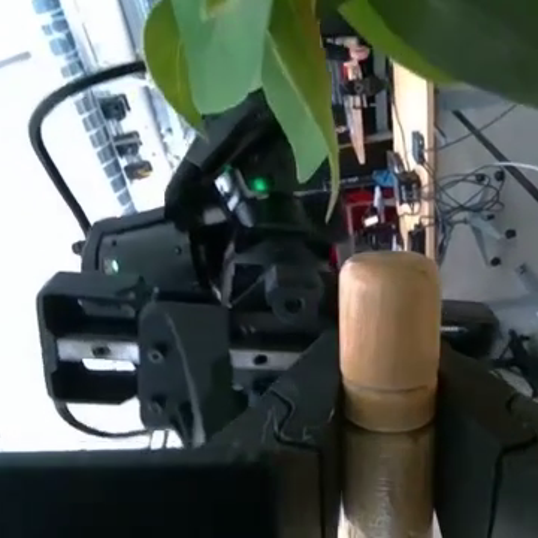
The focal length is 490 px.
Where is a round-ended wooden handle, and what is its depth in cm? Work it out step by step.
Position in the image: (389, 289)
Edge pixels: (390, 251), (390, 431)
Size in the image = 431 - 251 = 180 px
Real size ~ 2.9 cm
Distance = focal length * real size / size in the image = 490 * 2.9 / 180 = 7.9 cm
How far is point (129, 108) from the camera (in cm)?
342.7
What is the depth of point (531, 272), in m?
2.91
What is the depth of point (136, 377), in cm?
20.6
